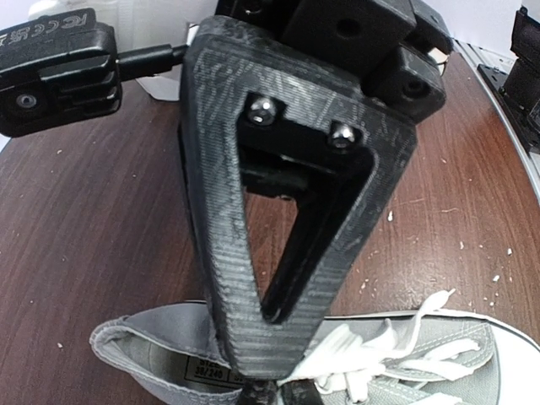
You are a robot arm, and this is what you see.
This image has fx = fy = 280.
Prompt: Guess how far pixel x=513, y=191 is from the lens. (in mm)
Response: Approximately 218 millimetres

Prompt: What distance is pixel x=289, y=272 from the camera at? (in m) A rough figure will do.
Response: Approximately 0.08 metres

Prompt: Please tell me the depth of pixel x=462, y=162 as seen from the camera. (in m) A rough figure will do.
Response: Approximately 0.24 metres

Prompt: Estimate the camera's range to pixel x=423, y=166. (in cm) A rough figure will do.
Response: Approximately 23 centimetres

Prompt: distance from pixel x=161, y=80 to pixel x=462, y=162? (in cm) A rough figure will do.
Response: Approximately 32 centimetres

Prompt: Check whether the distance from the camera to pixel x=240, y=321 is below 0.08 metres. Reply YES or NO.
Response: YES

